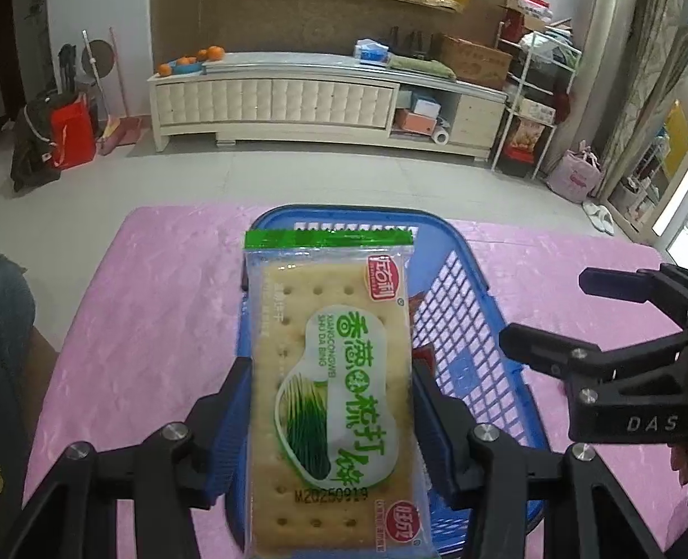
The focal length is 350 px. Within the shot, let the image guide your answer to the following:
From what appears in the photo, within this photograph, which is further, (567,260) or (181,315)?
(567,260)

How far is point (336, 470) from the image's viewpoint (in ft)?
0.321

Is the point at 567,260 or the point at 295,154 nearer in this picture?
the point at 567,260

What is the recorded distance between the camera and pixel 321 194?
127.7 cm

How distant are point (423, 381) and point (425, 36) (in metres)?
1.888

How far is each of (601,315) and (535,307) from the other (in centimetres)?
14.3

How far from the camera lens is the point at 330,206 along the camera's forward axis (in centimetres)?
28.7

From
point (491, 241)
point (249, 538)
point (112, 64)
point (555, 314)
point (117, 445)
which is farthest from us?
point (112, 64)

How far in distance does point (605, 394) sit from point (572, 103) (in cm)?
195.6

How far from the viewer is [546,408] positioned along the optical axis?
1.034 feet

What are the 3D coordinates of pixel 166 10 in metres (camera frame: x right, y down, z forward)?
(-0.863, -1.343, 1.153)

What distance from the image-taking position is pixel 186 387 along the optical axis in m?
0.284

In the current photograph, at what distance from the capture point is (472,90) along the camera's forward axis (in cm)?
137.0

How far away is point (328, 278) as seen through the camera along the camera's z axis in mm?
127

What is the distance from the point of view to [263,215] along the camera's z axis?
27.4cm

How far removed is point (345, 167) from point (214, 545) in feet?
4.679

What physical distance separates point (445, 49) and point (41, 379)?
195.1 centimetres

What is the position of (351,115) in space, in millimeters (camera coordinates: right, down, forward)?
(40, -737, 1429)

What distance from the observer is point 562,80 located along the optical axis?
1.291m

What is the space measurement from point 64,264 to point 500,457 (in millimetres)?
1256

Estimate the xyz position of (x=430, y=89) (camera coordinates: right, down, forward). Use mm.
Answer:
(422, -905, 1438)

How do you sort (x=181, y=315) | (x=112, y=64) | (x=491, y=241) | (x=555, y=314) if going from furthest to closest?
1. (x=112, y=64)
2. (x=491, y=241)
3. (x=555, y=314)
4. (x=181, y=315)

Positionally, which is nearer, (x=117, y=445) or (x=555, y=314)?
(x=117, y=445)
